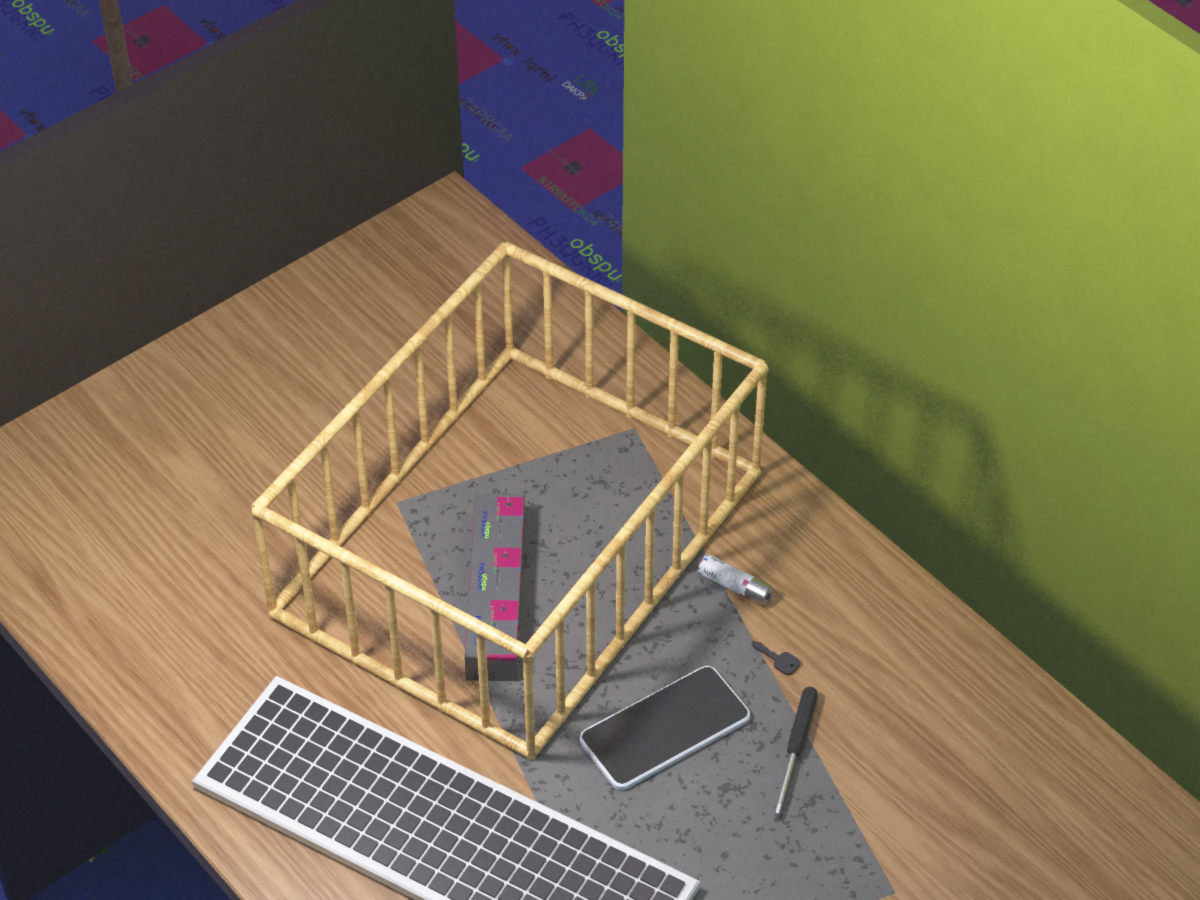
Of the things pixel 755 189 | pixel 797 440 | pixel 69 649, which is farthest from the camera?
pixel 797 440

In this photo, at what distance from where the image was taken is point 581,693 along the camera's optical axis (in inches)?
91.21

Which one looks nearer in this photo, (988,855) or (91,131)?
(988,855)

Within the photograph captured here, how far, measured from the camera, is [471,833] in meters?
2.214

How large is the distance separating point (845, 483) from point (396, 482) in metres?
0.696

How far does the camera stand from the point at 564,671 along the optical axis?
7.399ft

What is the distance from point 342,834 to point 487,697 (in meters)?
0.172

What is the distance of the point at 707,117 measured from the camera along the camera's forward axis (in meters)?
2.821

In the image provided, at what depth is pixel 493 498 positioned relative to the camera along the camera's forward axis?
7.980ft

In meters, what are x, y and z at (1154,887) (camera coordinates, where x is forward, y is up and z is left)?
(2.199, -0.373, -0.472)

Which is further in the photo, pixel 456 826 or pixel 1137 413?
pixel 1137 413

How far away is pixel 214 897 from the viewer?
3.070m

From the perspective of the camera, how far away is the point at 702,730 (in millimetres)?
2294

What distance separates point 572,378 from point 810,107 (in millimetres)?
383

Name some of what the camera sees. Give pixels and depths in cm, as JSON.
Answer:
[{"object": "phone", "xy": [664, 727], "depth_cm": 229.7}, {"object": "screwdriver", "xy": [798, 737], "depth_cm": 228.3}]

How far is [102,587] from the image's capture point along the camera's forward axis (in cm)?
241.0

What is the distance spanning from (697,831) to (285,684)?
15.57 inches

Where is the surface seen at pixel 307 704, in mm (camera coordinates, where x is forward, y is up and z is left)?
(2303, -227, 261)
